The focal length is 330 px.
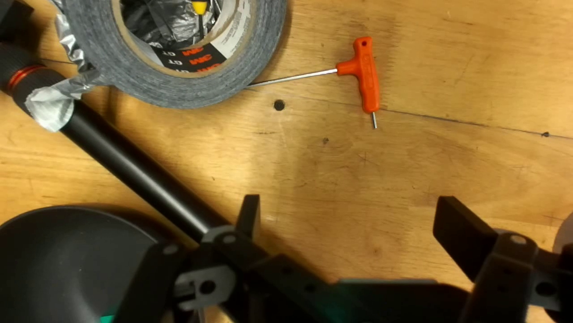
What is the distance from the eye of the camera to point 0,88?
0.23 meters

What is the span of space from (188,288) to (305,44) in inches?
8.54

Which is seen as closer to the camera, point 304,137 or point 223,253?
point 223,253

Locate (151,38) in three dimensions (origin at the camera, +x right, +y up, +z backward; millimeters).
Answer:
(-98, 88, -233)

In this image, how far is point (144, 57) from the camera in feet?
0.63

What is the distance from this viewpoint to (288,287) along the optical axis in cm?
8.5

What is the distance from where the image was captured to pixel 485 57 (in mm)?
268

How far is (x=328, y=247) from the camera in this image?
11.27 inches

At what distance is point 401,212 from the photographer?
282 millimetres

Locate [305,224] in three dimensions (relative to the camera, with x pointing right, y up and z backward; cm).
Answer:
(1.5, -5.3, -28.5)

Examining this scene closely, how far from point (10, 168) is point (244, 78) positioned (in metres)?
0.23

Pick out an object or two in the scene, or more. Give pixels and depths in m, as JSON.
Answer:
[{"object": "orange t-handle hex key", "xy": [367, 73], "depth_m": 0.258}, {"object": "grey tape", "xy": [181, 92], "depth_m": 0.215}]

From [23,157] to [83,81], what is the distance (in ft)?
0.37

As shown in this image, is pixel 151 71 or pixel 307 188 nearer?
pixel 151 71

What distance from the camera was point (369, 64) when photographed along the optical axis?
258 millimetres

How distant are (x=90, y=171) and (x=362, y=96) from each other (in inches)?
9.45

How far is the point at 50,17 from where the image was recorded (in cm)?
27.0

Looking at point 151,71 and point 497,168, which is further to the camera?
point 497,168
